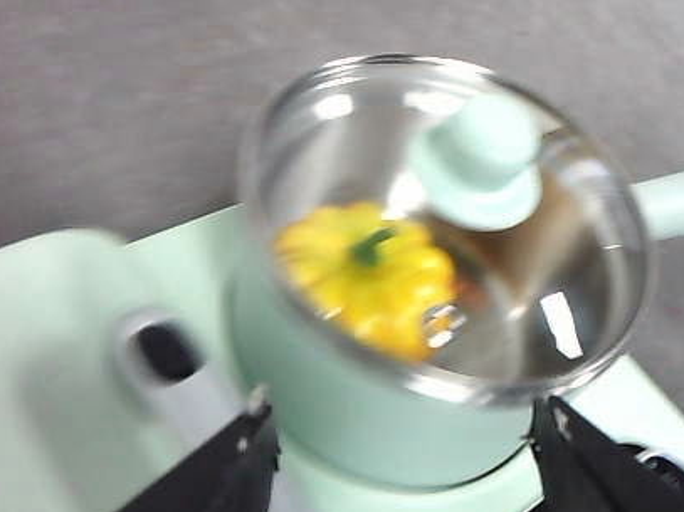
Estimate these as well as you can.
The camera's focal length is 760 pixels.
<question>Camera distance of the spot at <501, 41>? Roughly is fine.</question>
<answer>The spot at <501, 41> appears at a camera distance of 23 in.</answer>
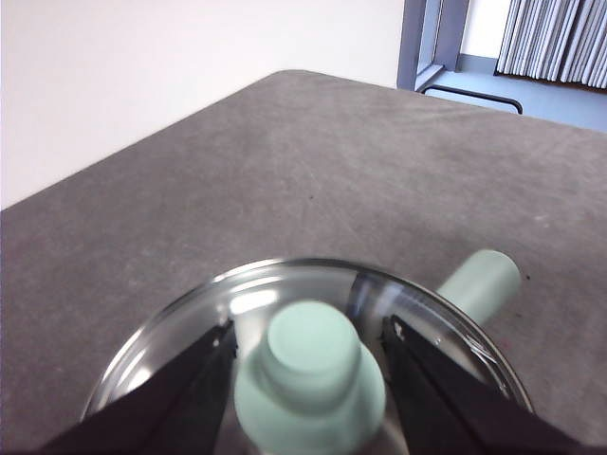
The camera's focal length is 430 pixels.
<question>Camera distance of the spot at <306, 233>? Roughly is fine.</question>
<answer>The spot at <306, 233> appears at a camera distance of 18 in.</answer>
